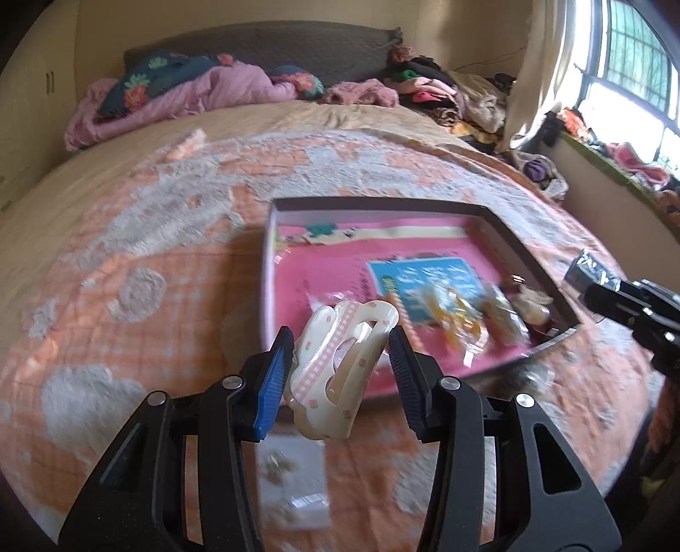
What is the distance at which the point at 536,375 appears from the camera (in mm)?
149

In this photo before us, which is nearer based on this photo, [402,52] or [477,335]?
[477,335]

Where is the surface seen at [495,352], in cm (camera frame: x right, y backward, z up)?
(14.0, -19.6, -7.3)

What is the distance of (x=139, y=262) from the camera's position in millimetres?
222

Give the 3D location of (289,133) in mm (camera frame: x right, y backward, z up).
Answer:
(-132, -617, 362)

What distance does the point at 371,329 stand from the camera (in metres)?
0.12

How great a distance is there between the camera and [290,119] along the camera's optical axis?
78.2cm

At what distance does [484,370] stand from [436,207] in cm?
23.5

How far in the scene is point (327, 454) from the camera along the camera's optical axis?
0.439ft

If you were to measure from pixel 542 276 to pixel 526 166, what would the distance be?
1.40 m

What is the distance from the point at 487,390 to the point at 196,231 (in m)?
0.35

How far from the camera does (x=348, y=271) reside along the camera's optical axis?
0.25 metres

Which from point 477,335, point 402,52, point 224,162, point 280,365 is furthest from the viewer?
point 402,52

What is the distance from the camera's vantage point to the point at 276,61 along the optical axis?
133.8 cm

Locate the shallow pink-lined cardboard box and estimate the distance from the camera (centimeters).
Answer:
[453, 244], 31.2 centimeters

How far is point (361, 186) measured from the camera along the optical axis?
0.41 meters

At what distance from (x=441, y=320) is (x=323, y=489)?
0.16 metres

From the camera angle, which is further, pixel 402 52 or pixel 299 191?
pixel 402 52
